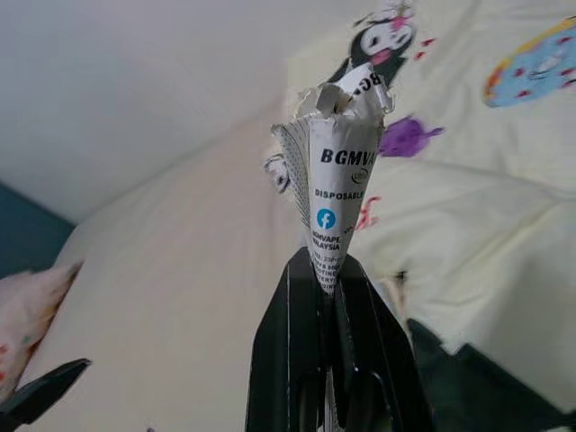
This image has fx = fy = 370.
Operator: Depth to the crumpled wrapper at 337,193, please. Reply in plain English.
Robot: From the viewpoint of this photo, the crumpled wrapper at 337,193 is 6.8 centimeters away.
Operator: From the camera, how far is the surface at 425,18? Reply in plain English.
Robot: From the lens, the surface at 425,18 is about 65.1 centimeters away.
Operator: If I'm looking through this camera, how far away is the surface at 406,112? Reply in plain English.
Robot: The surface at 406,112 is at a depth of 55.0 centimeters.
Operator: camera distance: the surface at 329,167 less than the surface at 557,351? (Y/N)
Robot: Y
Operator: How far into the scene is the surface at 406,353, counting from the camera? Reply in plain English.
Robot: The picture puts the surface at 406,353 at a depth of 6.9 centimeters.
Operator: Work out how far the surface at 415,385 is from the camera's viewpoint. Reply in plain English.
Robot: The estimated depth of the surface at 415,385 from the camera is 6.4 centimeters.
